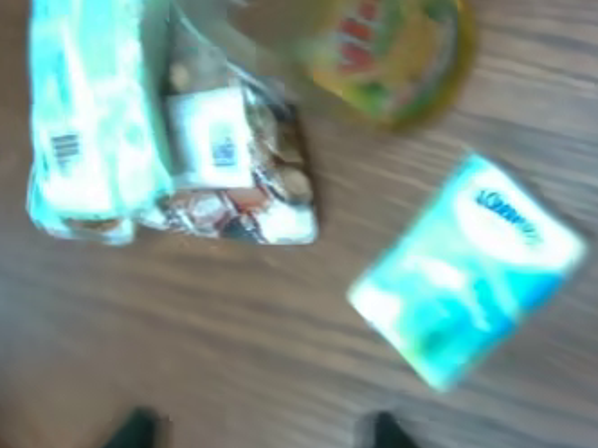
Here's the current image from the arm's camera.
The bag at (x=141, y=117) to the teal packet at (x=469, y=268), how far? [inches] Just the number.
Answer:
5.8
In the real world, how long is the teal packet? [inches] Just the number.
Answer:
2.9
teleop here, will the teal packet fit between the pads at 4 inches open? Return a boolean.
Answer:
true
